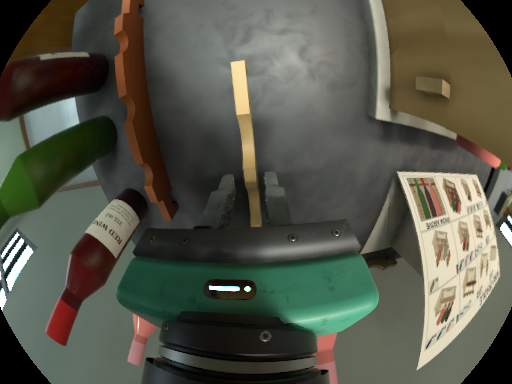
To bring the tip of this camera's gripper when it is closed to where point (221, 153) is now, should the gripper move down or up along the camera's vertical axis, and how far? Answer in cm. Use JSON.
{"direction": "up", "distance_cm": 3.4}

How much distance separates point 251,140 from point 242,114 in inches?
1.28

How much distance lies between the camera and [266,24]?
0.356 feet

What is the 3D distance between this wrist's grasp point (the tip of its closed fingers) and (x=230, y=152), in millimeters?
47

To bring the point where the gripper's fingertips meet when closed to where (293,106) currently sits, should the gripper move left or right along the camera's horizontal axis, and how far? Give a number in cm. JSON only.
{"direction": "right", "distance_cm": 4.5}

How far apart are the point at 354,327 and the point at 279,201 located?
0.373 m

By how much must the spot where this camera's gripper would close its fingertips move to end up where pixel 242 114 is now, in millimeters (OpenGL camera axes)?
(-6, 58, 28)

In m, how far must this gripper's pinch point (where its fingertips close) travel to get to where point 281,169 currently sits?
0.052

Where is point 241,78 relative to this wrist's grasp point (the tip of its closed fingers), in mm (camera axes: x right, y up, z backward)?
(-6, 85, 46)

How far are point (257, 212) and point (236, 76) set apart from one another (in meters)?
0.152

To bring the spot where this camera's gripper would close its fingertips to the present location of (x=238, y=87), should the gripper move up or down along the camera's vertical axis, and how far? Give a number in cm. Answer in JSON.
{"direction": "up", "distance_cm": 7.8}

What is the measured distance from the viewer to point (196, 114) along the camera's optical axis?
162 mm

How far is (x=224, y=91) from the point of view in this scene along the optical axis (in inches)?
5.89

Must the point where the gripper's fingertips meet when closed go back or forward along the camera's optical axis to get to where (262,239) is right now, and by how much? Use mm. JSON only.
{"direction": "back", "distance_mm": 92}

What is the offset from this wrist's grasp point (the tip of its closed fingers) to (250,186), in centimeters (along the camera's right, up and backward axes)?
(0.0, -0.4, -1.1)

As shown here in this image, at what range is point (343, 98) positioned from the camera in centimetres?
14.8

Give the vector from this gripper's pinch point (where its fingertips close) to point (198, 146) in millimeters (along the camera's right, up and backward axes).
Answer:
(-60, 42, -18)

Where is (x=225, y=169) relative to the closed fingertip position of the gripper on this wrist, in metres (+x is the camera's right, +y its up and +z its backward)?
(-0.030, 0.017, -0.034)

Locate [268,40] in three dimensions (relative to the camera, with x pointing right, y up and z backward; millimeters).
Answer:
(12, 149, -119)

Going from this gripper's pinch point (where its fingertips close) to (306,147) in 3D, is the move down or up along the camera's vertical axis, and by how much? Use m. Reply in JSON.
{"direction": "up", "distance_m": 0.041}
